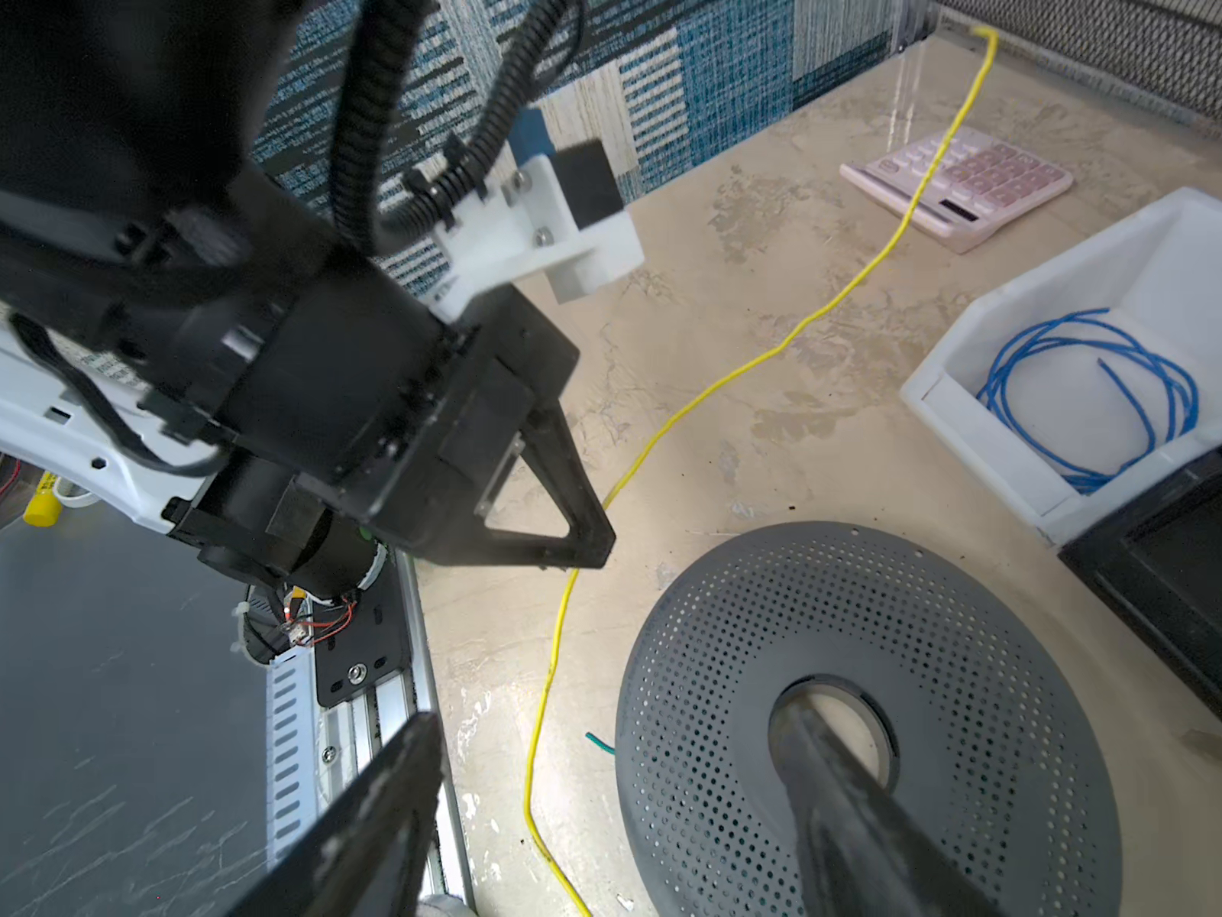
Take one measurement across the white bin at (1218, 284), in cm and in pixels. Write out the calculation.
Actual size ≈ 13.2 cm
Opposite edges: (1076, 246), (1201, 454)
Size in pixels = √((1201 − 1076)² + (454 − 246)²) = 243 px
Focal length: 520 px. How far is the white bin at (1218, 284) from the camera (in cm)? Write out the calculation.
Distance from the camera = focal length × actual size / size in pixels = 520 × 13.2 / 243 = 28.2 cm
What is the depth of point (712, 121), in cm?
62.3
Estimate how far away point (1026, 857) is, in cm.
19.6
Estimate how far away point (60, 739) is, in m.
0.420
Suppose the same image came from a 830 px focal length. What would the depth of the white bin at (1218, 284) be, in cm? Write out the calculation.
Distance from the camera = focal length × actual size / size in pixels = 830 × 13.2 / 243 = 45.1 cm
